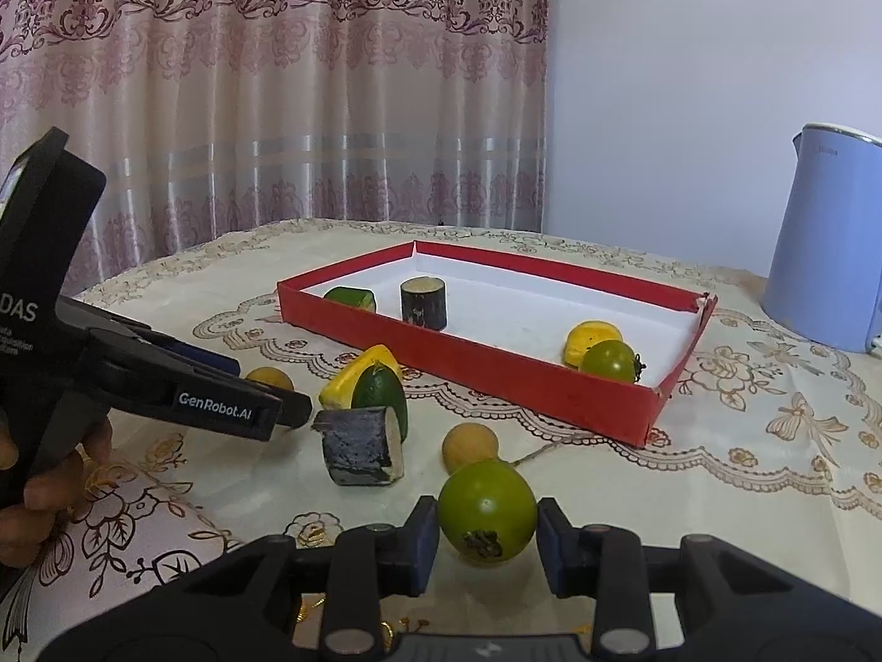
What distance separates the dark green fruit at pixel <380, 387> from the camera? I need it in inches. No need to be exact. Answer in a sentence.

As far as I can tell, the dark green fruit at pixel <380, 387> is 9 inches from the camera.

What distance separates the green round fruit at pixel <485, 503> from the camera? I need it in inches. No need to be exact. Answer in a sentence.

As far as I can tell, the green round fruit at pixel <485, 503> is 5 inches from the camera.

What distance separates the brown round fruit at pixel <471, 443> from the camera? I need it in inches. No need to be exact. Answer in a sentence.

As far as I can tell, the brown round fruit at pixel <471, 443> is 8 inches from the camera.

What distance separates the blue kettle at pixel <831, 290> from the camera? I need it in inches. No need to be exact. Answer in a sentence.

As far as I can tell, the blue kettle at pixel <831, 290> is 15 inches from the camera.

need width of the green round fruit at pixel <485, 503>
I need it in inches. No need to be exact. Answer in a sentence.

The breadth of the green round fruit at pixel <485, 503> is about 1 inch.

